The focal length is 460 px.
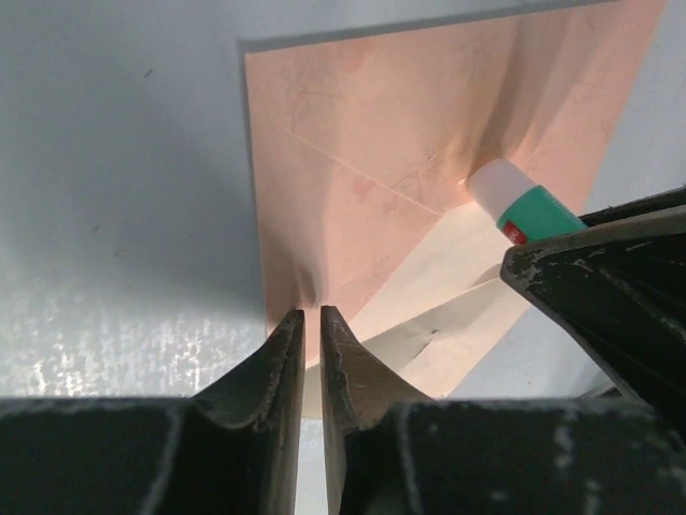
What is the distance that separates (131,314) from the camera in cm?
11.4

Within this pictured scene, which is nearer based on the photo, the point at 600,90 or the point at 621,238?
the point at 621,238

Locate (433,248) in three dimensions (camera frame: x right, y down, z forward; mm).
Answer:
(33, -3, 173)

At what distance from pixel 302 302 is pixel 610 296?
0.086 m

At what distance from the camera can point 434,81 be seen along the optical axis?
129 millimetres

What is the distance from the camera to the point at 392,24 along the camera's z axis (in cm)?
11.2

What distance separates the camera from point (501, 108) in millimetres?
152

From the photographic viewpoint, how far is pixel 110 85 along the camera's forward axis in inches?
3.31

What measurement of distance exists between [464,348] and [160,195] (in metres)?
0.177

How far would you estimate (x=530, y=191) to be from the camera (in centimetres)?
15.1

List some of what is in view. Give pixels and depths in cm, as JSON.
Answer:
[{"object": "glue stick", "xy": [522, 202], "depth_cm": 15.0}]

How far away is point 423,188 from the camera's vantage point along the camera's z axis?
0.495ft

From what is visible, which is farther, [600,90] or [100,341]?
[600,90]

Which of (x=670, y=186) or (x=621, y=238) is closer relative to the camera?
(x=621, y=238)

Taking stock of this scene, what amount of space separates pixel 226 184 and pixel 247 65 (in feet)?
0.090

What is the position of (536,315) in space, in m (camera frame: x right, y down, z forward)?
(0.110, 0.034, 0.272)

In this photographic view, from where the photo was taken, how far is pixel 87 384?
0.387 ft

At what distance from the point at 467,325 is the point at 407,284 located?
62mm
